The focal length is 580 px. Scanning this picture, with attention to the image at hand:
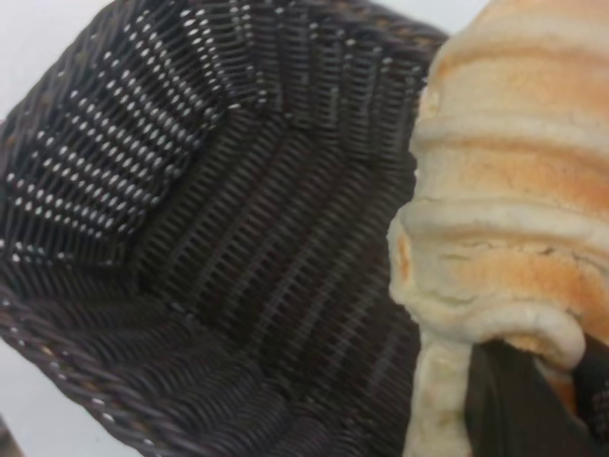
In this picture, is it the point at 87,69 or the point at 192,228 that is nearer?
the point at 87,69

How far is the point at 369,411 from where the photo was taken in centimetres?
27.5

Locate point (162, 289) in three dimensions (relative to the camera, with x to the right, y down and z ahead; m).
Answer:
(-0.074, 0.030, 0.311)

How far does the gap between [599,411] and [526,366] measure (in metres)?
0.016

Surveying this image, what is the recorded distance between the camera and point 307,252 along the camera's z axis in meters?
0.307

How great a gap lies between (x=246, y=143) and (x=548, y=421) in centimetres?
26.5

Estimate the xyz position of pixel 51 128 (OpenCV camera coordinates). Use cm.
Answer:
(-11.3, -4.8, 26.7)

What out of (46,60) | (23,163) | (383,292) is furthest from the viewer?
(46,60)

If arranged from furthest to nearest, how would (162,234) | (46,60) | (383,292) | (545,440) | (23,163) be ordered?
(46,60), (162,234), (383,292), (23,163), (545,440)

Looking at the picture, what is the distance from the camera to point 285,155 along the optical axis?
1.076ft

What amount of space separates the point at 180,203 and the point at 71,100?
8.2 cm

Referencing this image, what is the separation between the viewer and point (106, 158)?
29.4cm

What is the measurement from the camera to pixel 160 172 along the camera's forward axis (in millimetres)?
323

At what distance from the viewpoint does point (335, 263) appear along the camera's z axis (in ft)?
0.992

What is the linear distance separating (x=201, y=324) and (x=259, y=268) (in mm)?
42

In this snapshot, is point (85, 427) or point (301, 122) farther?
point (301, 122)

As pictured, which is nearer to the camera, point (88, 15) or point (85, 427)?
point (85, 427)

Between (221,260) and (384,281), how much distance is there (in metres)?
0.088

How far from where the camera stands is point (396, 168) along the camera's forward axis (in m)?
0.309

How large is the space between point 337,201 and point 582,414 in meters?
0.209

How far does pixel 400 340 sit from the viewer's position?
0.284m

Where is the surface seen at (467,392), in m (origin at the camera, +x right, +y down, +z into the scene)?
(0.034, 0.032, 0.119)

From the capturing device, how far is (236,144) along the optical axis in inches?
13.17
